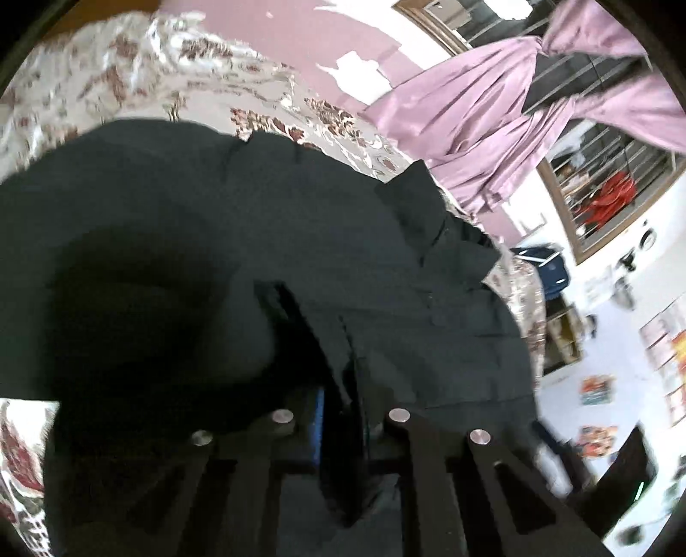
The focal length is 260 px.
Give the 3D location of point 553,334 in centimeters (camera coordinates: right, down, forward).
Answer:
(128.6, 21.8, 118.5)

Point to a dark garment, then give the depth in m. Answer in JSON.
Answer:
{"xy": [180, 223], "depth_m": 0.120}

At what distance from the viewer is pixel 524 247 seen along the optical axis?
1.191 metres

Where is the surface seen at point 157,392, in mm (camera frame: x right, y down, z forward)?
(-75, 39, 86)

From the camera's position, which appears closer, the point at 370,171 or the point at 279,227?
the point at 279,227

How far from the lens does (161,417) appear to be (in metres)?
0.081

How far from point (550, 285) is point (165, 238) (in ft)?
4.764

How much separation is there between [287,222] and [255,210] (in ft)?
0.081

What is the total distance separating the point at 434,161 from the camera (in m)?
0.890

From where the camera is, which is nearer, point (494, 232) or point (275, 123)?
point (275, 123)

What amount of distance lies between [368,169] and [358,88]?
0.549m

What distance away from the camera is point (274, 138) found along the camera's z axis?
20.6 centimetres

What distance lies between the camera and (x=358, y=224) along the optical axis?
23.0cm

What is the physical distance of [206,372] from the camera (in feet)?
0.337

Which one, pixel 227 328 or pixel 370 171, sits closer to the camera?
pixel 227 328

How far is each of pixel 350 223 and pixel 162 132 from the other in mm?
174

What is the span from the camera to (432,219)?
30.2 cm

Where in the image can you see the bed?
(107, 73)

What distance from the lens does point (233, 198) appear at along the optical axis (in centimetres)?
15.3
